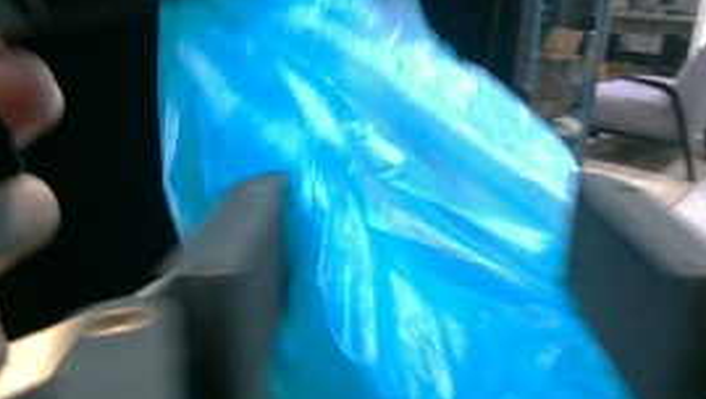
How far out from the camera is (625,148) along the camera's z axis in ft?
11.898

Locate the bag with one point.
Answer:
(418, 261)

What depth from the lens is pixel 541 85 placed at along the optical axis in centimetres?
166.5

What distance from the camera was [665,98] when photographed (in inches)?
119.82

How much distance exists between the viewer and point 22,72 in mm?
123

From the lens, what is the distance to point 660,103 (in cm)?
304.1

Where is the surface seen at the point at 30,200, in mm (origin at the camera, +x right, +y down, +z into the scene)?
(-75, 0, 136)

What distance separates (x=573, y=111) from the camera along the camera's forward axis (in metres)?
1.891

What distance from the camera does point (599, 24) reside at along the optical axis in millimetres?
1848

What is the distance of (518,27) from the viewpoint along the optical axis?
4.789ft

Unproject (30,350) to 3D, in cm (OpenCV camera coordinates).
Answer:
(-28.3, 13.2, 51.8)
